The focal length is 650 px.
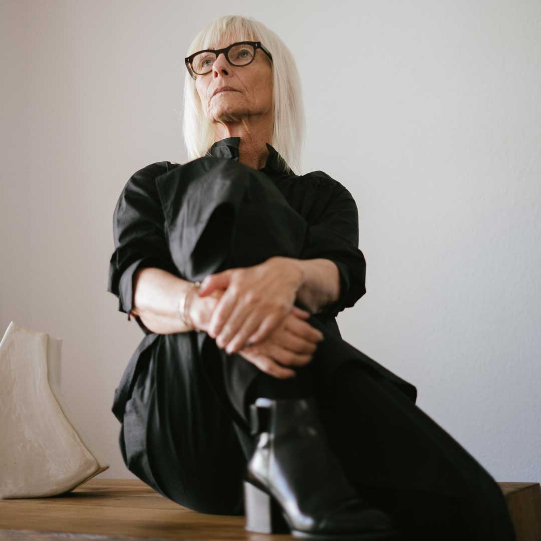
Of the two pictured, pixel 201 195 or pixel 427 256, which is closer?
pixel 201 195

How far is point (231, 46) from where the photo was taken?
1.28 metres

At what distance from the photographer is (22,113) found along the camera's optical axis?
2477 mm

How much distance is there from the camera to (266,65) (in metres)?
1.34

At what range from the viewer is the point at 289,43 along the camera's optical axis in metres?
2.19

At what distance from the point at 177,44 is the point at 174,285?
1730mm

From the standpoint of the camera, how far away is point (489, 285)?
1826 millimetres

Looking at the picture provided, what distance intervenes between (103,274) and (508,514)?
1.83 m

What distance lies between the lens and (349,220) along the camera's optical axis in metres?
1.19

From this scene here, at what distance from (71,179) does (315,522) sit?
80.3 inches

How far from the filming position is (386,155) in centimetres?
200

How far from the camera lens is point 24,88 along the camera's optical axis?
2502 mm

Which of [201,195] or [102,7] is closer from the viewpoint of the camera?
[201,195]

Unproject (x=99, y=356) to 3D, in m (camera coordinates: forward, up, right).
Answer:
(2.32, -0.31, -0.61)

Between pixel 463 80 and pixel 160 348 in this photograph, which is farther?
pixel 463 80

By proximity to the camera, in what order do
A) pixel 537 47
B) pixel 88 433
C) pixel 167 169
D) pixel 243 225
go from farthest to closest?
pixel 88 433 → pixel 537 47 → pixel 167 169 → pixel 243 225

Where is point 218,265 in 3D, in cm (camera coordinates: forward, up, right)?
(81, 1, -6)

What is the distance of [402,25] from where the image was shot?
2.01 meters

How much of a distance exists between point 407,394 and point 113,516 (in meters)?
0.47

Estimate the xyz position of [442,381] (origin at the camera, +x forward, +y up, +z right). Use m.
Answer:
(1.85, -0.32, 0.49)

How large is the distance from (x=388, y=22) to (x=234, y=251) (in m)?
1.50

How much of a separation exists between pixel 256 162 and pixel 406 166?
76cm

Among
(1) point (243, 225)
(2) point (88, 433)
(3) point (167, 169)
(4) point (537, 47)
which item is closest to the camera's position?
(1) point (243, 225)
